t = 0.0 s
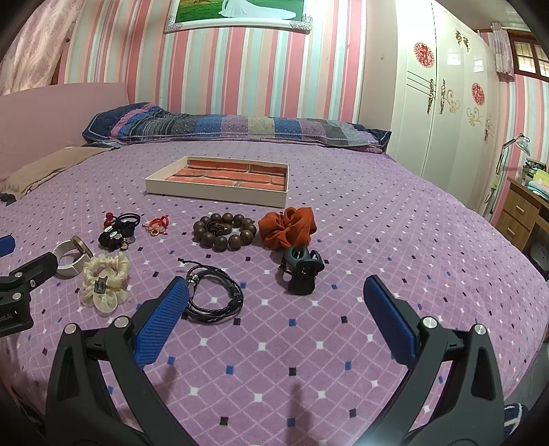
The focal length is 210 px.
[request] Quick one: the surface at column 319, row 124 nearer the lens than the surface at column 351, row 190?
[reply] nope
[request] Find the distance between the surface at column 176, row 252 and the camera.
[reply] 26.7 cm
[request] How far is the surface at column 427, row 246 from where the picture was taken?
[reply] 32.1 cm
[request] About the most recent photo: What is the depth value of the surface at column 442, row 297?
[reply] 20.6 cm
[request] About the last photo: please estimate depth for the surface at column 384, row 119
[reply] 129.3 cm
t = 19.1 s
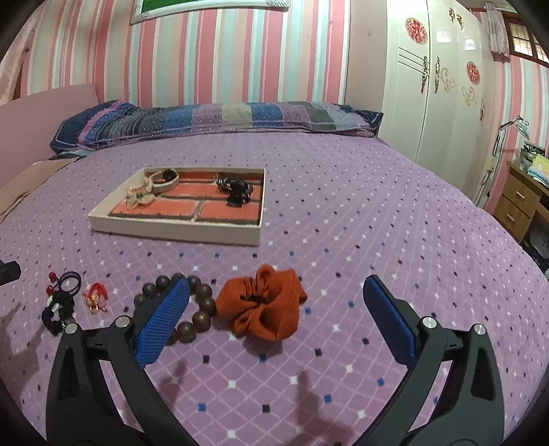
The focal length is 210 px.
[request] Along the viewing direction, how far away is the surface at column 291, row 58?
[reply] 135.5 cm
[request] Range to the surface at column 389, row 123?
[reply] 114.1 cm
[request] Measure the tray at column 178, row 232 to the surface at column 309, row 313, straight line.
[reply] 21.6 cm
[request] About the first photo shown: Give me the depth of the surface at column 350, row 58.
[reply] 146.0 cm
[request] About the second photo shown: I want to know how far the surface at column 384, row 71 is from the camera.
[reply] 96.8 cm
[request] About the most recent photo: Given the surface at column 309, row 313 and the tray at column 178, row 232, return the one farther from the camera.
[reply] the tray at column 178, row 232
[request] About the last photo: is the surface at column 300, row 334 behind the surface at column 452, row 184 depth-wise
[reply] nope
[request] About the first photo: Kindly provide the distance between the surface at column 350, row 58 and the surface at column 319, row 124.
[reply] 95.7 cm
